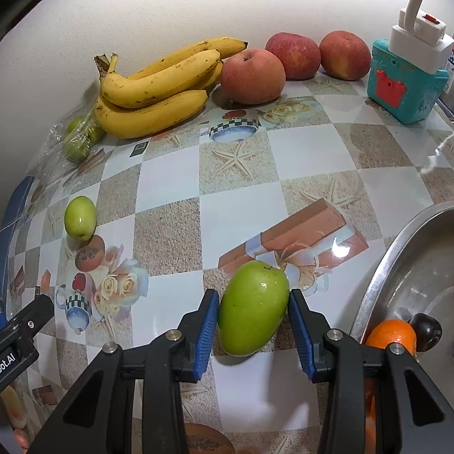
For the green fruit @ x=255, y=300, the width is 3.5 centimetres.
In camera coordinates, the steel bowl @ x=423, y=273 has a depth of 12.0 centimetres.
